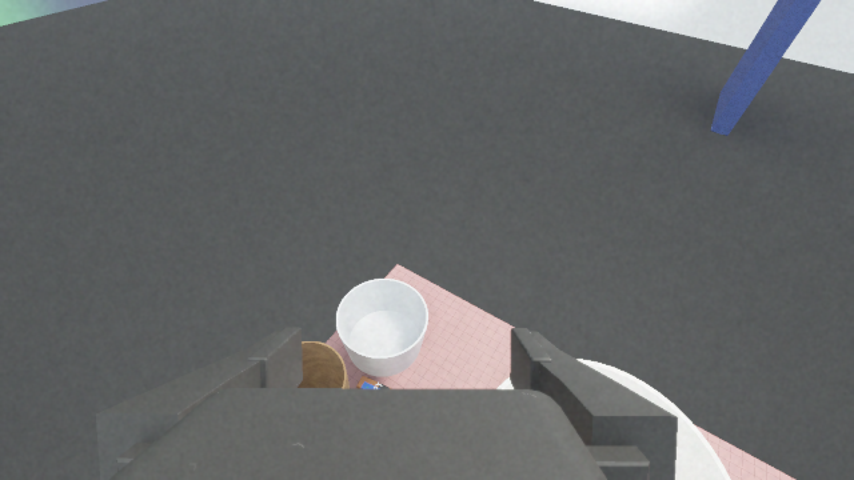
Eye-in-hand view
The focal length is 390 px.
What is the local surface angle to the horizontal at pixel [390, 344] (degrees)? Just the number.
0

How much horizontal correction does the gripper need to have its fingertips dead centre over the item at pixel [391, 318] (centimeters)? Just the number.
18.0

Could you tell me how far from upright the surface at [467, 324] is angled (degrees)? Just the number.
90

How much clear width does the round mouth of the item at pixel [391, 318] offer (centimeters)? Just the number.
10.2

